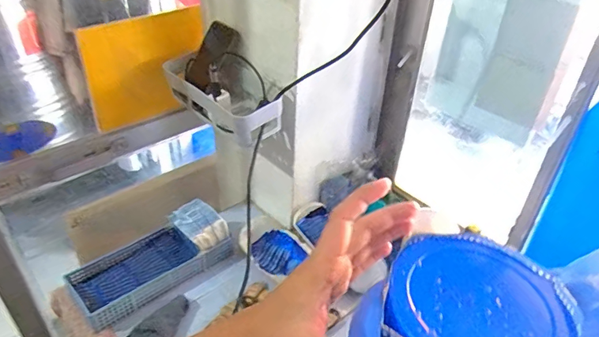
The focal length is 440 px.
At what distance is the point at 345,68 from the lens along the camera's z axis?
804mm

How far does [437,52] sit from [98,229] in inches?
32.53

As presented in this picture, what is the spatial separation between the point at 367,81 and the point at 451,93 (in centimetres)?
16.1

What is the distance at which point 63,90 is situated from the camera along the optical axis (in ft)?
5.645

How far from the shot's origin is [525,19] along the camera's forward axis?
2.232 feet

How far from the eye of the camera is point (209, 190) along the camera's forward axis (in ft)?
3.701

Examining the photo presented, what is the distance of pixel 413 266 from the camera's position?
0.313m

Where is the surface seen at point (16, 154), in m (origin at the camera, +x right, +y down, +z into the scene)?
(-0.527, -0.025, 0.822)

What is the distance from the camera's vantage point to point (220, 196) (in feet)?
3.736

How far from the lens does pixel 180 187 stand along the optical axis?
1092 mm

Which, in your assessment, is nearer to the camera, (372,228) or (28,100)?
(372,228)

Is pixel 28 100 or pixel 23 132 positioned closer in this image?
pixel 23 132

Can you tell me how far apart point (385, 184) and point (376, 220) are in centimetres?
5.2

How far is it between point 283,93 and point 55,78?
128.2 centimetres

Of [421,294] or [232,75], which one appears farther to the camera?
[232,75]

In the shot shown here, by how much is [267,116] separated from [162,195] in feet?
1.468

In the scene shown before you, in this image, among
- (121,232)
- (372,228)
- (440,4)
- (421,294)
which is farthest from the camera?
(121,232)

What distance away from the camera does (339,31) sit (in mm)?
768

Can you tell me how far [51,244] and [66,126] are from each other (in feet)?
1.883

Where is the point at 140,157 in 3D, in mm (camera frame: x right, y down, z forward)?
(-654, -46, 1818)

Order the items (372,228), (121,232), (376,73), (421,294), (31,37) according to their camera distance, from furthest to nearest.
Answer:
(31,37) → (121,232) → (376,73) → (372,228) → (421,294)

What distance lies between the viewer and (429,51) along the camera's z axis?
2.732 feet

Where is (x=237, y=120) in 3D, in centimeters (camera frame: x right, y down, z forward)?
(-10.3, -7.9, 73.6)
